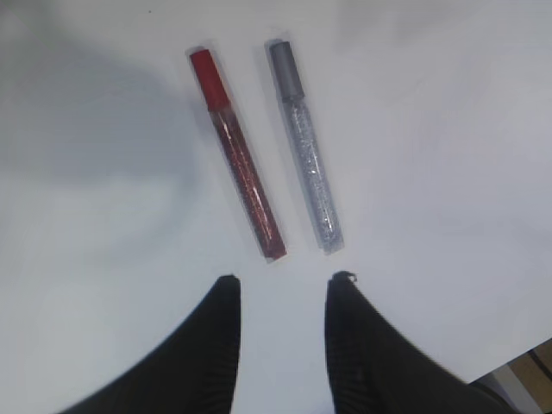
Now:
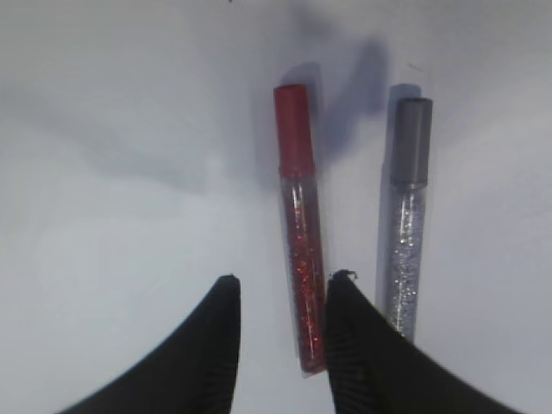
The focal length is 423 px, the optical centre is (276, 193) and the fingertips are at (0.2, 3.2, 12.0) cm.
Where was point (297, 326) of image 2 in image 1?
[251, 221]
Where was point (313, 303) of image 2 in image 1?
[255, 195]
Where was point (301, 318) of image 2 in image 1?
[252, 213]
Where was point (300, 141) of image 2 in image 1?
[214, 83]
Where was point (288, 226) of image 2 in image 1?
[224, 147]
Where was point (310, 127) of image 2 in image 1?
[219, 75]
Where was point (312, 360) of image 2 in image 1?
[269, 243]
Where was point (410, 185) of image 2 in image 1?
[293, 97]
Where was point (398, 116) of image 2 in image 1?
[272, 58]
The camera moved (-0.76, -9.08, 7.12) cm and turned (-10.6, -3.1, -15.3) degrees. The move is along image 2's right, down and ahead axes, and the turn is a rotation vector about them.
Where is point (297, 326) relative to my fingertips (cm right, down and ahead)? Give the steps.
Match in image 1: (251, 221)
Lens distortion: small
Corrected for the turn = (251, 221) rotated by (10.6, 3.1, 15.3) degrees = (278, 139)
Parallax in y = 139 − 326 = -187 px
Pixels from centre = 139 − 193 = -54 px
Depth = (focal length × move down − pixels from centre × move ahead) ÷ parallax = (423 × (-9.08) − (-54) × 7.12) ÷ (-187) = (-3840.84 − (-384.48)) ÷ (-187) = -3456.36 ÷ (-187) = 18.5 cm
Right of the camera = (x − centre x) × depth ÷ focal length = (297 − 276) × 18.5 ÷ 423 = 0.9 cm
Down from the camera = (y − centre y) × depth ÷ focal length = (326 − 193) × 18.5 ÷ 423 = 5.8 cm
From the fingertips = (right, down, depth) − fingertips = (0.9, 5.8, 18.5) − (0.2, 3.2, 12.0) = (0.7, 2.6, 6.5) cm
Is that point where the fingertips would close? no
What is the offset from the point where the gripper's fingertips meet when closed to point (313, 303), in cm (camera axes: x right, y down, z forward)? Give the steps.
Match in image 1: (255, 195)
Lens distortion: small
Corrected for the turn = (255, 195) rotated by (10.6, 3.1, 15.3) degrees = (288, 114)
Parallax in y = 114 − 303 = -189 px
Pixels from centre = 114 − 193 = -79 px
Depth = (focal length × move down − pixels from centre × move ahead) ÷ parallax = (423 × (-9.08) − (-79) × 7.12) ÷ (-189) = (-3840.84 − (-562.48)) ÷ (-189) = -3278.36 ÷ (-189) = 17.3 cm
Right of the camera = (x − centre x) × depth ÷ focal length = (313 − 276) × 17.3 ÷ 423 = 1.5 cm
Down from the camera = (y − centre y) × depth ÷ focal length = (303 − 193) × 17.3 ÷ 423 = 4.5 cm
From the fingertips = (right, down, depth) − fingertips = (1.5, 4.5, 17.3) − (0.2, 3.2, 12.0) = (1.3, 1.3, 5.3) cm
Is that point where the fingertips would close? no
